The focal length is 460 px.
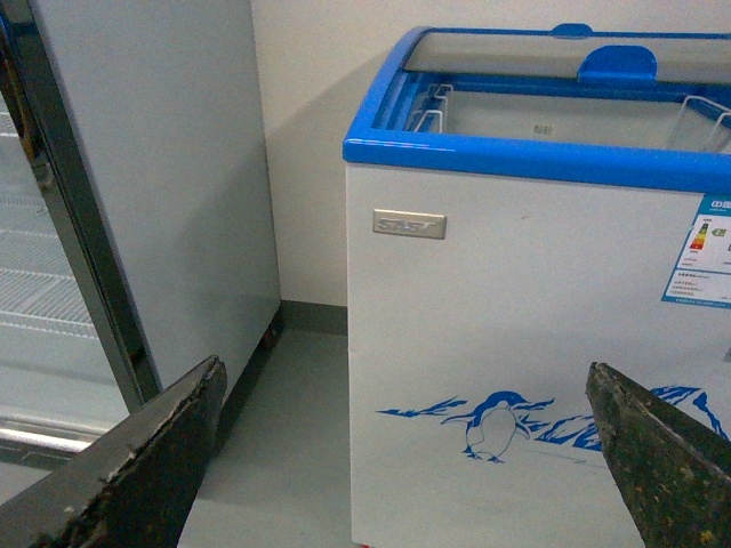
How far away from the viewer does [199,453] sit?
88mm

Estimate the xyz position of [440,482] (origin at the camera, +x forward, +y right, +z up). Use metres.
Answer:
(0.631, 0.104, -0.281)

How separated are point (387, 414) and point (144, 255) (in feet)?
1.352

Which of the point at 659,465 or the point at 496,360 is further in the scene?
the point at 496,360

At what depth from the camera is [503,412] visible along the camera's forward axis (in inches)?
21.16

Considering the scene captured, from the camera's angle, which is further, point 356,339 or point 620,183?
point 356,339

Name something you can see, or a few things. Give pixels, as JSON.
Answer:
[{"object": "tall grey-white upright cabinet", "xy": [150, 171]}]

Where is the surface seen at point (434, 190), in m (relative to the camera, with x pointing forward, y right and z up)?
(0.414, 0.063, 0.082)

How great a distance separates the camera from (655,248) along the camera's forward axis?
39.7 cm

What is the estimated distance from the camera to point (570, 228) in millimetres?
404

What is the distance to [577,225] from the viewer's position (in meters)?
0.400

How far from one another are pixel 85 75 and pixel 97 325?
0.317m

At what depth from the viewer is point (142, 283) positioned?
65.8 cm

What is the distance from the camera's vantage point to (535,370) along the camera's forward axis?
494 millimetres

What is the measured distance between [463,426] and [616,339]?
8.26 inches

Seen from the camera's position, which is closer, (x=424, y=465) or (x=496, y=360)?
(x=496, y=360)

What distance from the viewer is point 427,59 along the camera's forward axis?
58.1 cm

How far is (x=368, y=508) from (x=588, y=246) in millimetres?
521
